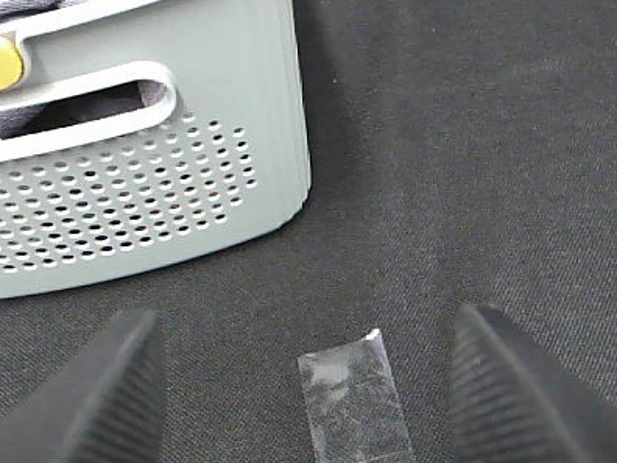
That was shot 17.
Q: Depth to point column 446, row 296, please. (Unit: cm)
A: 41 cm.
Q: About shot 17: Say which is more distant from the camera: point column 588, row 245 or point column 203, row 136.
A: Point column 588, row 245.
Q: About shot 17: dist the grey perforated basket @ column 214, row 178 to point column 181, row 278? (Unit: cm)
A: 8 cm.
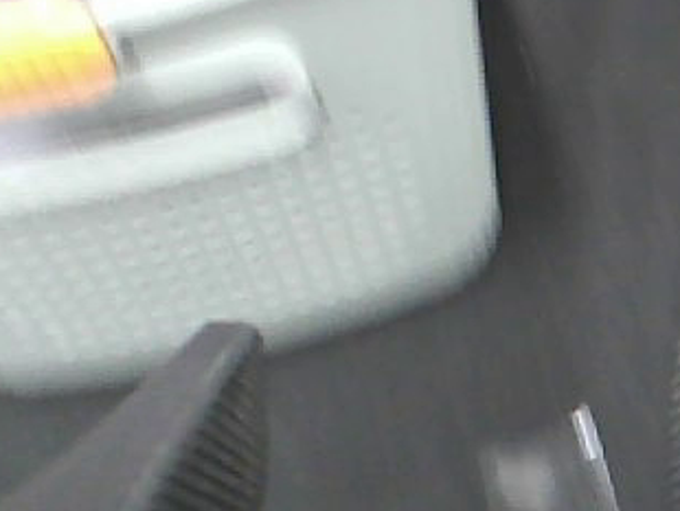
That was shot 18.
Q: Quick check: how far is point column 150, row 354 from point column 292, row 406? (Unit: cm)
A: 8 cm.
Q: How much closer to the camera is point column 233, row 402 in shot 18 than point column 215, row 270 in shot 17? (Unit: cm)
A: 33 cm.
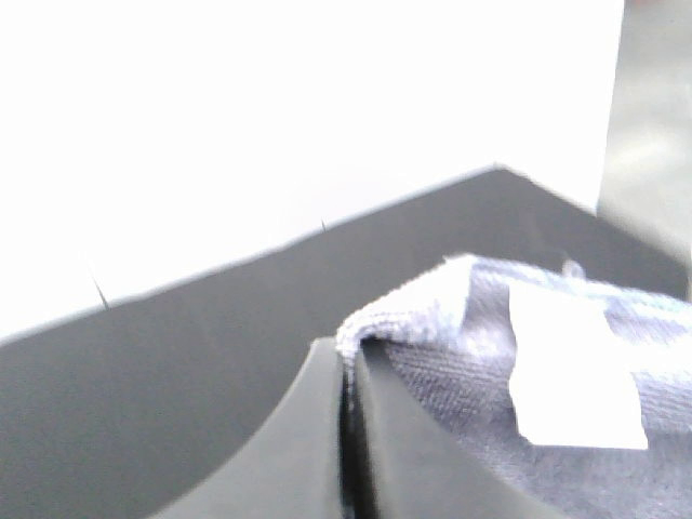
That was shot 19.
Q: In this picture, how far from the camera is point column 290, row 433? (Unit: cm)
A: 8 cm.
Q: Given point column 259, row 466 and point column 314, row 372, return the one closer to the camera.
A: Point column 259, row 466.
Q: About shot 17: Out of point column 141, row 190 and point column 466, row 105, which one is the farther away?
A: Point column 466, row 105.
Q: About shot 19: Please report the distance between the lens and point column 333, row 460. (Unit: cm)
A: 7 cm.
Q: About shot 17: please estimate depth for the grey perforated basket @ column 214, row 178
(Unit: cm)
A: 38 cm.
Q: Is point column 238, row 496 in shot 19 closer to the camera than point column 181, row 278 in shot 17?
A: Yep.
